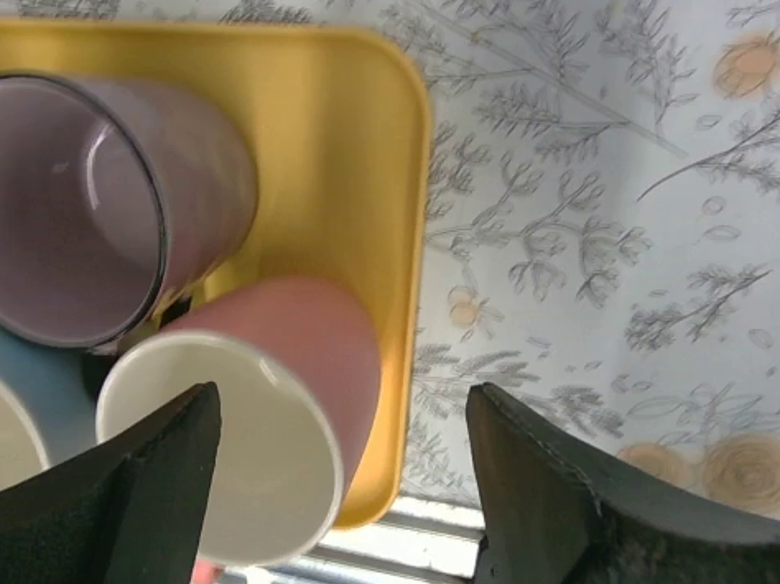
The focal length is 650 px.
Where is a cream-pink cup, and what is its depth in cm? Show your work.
Location: (287, 351)
Endpoints: (182, 318), (340, 501)
Size in pixels = sqrt((340 - 182)^2 + (501 - 318)^2) = 242 px
Physical size ≈ 7.2 cm
Distance = focal length * physical size / size in pixels = 650 * 7.2 / 242 = 19.3 cm
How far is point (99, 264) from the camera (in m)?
0.26
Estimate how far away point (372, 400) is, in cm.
23.5
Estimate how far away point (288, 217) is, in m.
0.27
